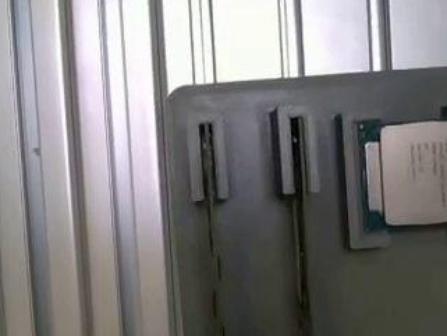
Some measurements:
In the actual world, the surface at (188, 75) is how far from the surface at (318, 78) (centimetres)?
5.8 centimetres
What's the distance to the surface at (146, 0) from the camera position (centimetres)?
25.3 centimetres
please estimate depth for the surface at (30, 228)
(Unit: centimetres)
24.9 centimetres
For this image, is the surface at (318, 78) less than 57 centimetres away from the camera? True or false?
true
Where along the depth axis is the surface at (188, 75), counting from the camera (centimetres)?
25.2 centimetres
How far is the surface at (83, 181) from me, looking through this camera (centimetres)?
24.9 centimetres
